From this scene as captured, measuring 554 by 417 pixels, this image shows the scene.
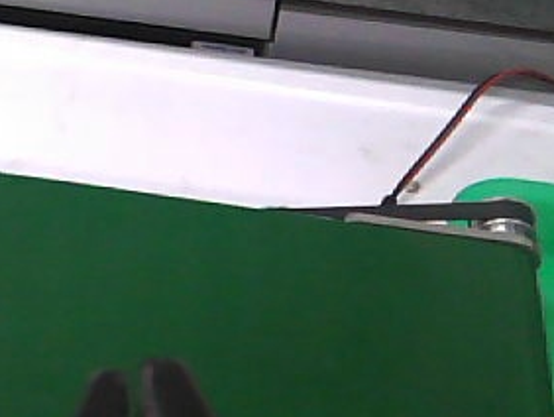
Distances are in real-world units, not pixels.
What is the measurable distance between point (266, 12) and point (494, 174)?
0.511ft

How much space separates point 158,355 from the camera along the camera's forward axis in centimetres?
35.8

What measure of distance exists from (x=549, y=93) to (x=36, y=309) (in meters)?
0.353

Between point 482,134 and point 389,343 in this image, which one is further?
point 482,134

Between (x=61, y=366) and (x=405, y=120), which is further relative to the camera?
(x=405, y=120)

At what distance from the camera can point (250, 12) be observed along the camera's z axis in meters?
0.567

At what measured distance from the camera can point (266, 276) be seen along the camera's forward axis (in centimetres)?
38.9

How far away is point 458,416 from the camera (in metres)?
0.360

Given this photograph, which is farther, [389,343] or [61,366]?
[389,343]

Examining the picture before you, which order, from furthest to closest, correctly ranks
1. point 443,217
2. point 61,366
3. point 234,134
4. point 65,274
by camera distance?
point 234,134 > point 443,217 > point 65,274 > point 61,366

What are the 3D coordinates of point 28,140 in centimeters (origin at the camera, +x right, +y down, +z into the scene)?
(-13.3, -3.6, 50.7)

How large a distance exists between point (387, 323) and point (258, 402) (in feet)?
0.206

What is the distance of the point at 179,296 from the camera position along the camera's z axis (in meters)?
0.377

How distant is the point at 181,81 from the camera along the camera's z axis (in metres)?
0.556

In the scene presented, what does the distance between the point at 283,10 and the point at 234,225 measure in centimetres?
20.3

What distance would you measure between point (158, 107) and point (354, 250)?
0.182 m

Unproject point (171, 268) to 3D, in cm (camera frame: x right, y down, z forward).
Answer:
(-4.2, 2.4, 38.5)

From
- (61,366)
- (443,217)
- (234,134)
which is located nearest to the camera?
(61,366)

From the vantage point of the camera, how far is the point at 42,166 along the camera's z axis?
497 millimetres

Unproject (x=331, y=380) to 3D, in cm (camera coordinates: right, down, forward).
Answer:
(1.9, 6.2, 36.2)

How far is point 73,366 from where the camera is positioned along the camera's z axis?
349mm

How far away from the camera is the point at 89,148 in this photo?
51.1 centimetres

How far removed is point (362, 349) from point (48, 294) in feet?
0.397
